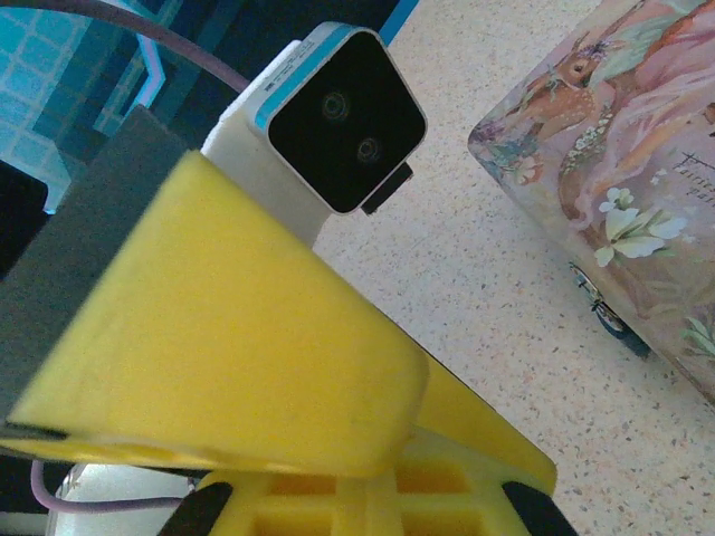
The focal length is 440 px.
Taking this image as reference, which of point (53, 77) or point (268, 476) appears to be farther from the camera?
point (53, 77)

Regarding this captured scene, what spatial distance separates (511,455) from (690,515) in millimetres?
159

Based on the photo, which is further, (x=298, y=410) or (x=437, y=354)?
(x=437, y=354)

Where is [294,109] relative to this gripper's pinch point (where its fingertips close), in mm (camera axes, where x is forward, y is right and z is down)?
(8, -16, -72)

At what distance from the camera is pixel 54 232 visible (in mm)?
51

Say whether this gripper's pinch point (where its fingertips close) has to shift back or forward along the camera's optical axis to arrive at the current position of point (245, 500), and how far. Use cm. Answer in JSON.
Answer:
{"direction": "back", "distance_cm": 3.3}

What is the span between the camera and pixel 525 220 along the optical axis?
317 mm

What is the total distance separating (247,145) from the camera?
107 mm

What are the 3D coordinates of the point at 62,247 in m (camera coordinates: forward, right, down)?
(0.050, -0.035, -0.003)

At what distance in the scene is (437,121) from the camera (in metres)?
0.444

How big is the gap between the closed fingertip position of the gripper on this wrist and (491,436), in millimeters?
30

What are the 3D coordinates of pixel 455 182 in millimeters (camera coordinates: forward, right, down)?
(387, 85, -80)

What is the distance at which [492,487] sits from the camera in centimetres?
6.2

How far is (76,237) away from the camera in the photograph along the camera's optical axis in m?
0.051

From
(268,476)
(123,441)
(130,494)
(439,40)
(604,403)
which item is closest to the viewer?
(123,441)

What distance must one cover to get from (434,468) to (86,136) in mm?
659

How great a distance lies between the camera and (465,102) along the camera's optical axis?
424 millimetres

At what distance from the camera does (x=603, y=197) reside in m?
0.189

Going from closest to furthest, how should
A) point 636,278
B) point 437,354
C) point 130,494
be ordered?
point 636,278 → point 437,354 → point 130,494

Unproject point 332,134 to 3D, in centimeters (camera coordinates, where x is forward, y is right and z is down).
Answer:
(10.7, -0.7, -3.4)

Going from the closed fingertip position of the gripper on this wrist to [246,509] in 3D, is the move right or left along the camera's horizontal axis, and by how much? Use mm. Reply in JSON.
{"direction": "left", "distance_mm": 17}

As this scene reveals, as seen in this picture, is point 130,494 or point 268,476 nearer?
point 268,476

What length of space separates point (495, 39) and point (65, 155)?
54.7cm

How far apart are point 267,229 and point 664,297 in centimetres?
16.1

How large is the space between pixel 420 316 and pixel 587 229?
0.180m

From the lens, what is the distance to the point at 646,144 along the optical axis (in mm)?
184

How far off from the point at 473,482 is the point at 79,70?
66.0cm
